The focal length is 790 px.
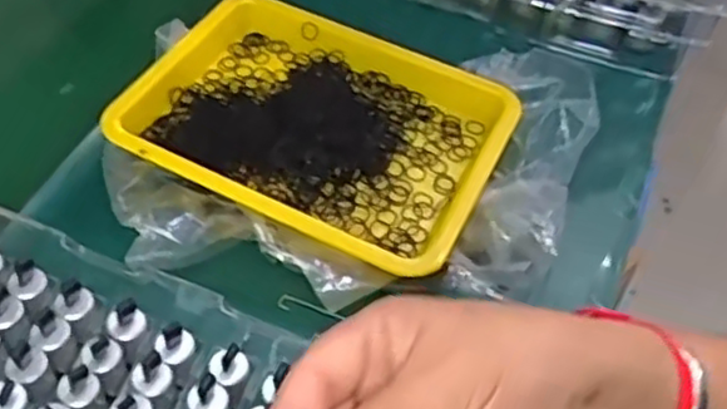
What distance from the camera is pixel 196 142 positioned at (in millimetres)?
476

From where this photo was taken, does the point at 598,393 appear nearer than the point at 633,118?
Yes

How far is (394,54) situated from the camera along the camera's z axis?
1.766 feet

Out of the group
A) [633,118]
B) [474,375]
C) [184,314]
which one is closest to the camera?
[474,375]

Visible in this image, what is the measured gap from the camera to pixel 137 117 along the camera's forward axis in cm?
47.9

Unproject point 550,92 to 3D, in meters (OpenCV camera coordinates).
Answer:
(0.119, -0.073, 0.523)

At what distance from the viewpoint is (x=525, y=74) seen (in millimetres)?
529

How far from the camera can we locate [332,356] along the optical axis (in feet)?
0.857

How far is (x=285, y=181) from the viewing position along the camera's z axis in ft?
1.545

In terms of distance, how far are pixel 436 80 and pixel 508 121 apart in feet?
0.175

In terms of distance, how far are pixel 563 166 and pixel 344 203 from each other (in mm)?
138

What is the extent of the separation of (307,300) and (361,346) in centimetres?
18.0

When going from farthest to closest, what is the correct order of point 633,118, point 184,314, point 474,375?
point 633,118 → point 184,314 → point 474,375

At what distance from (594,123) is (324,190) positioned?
0.574ft

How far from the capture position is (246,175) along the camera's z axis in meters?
0.469

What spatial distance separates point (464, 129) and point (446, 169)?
4.0cm

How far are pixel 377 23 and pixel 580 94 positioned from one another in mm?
204

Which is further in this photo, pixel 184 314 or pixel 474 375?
pixel 184 314

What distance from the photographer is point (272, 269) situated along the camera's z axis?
0.451 meters

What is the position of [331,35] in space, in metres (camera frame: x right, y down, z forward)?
(-0.023, -0.117, 0.545)

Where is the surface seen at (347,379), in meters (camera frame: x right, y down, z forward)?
(-0.006, 0.057, 0.259)

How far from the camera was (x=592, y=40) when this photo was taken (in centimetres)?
59.7
